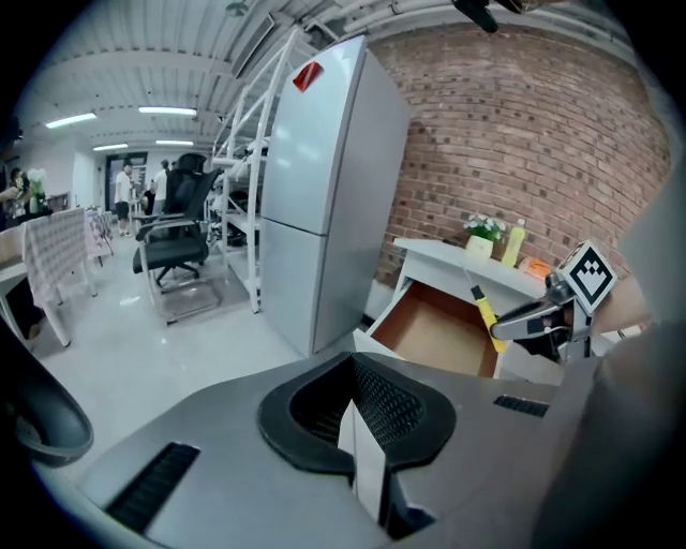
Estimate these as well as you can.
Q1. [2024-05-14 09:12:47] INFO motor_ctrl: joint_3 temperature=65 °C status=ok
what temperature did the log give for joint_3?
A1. the log gave 65 °C for joint_3.

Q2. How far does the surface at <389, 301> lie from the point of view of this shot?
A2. About 1.069 meters.

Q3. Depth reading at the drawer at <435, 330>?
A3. Approximately 0.436 meters.

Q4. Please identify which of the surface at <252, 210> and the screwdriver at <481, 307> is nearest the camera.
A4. It's the screwdriver at <481, 307>.

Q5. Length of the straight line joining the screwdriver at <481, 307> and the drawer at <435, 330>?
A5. It's about 0.264 meters.

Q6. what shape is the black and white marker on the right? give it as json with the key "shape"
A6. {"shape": "square"}

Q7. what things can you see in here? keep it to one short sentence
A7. there's a fridge, an office chair, an open drawer, a potted plant, a yellow bottle, a yellow-handled tool, white shelving and a few people.

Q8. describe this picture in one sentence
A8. it's a wide fisheye view of a bright indoor workspace, with a robot gripper holding a yellow tool by an open drawer, next to a tall fridge and a brick wall.

